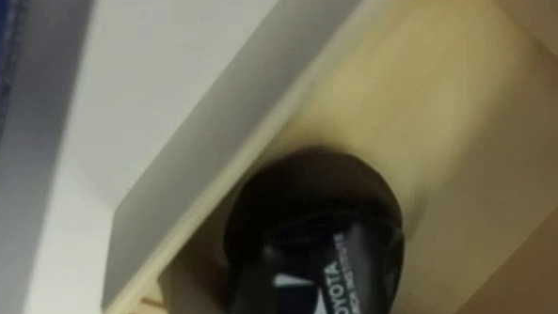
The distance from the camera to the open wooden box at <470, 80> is 9.0 in.
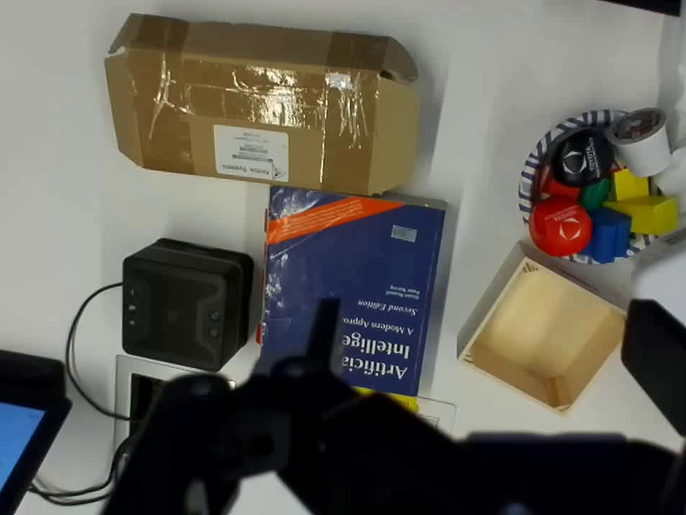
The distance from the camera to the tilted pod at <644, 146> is 17.1 in.
